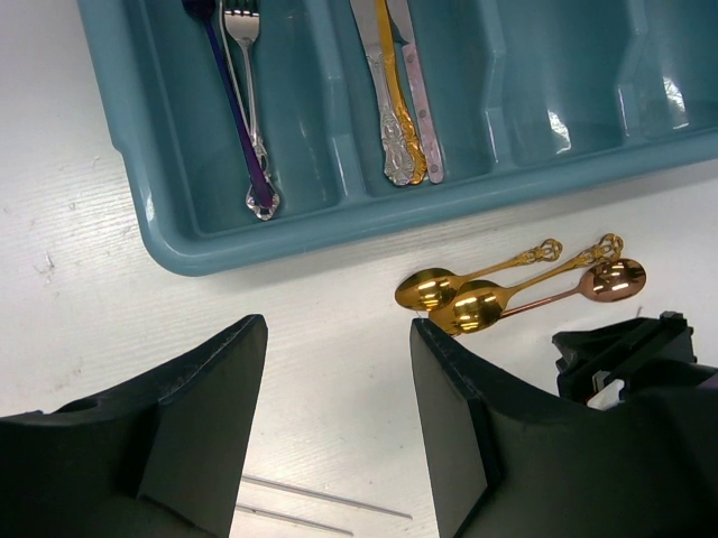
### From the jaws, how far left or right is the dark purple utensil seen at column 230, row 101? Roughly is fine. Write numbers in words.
Nine centimetres to the left.

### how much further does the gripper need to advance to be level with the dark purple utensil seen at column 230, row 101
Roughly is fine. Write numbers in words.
Twenty-three centimetres.

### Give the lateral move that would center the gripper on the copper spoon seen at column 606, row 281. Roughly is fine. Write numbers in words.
Twenty-three centimetres to the right.

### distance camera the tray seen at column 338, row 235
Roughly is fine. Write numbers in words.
Twenty-seven centimetres.

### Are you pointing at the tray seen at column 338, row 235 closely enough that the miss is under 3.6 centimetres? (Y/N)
N.

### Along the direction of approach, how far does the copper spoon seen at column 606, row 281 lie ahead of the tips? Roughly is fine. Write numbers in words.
Seventeen centimetres.

